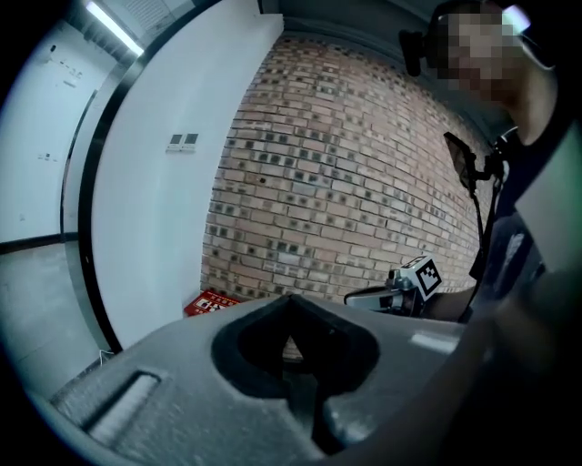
What's the camera depth reading for pixel column 313, row 176, in millimeters?
Answer:
668
Point to the red box.
Answer:
column 211, row 303
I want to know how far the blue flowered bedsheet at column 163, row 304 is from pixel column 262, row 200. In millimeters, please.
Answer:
Can't see any blue flowered bedsheet
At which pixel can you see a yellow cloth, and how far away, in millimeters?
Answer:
Can't see any yellow cloth
Please give distance of pixel column 346, row 112 from pixel column 236, row 155. In millimeters, please.
Answer:
681
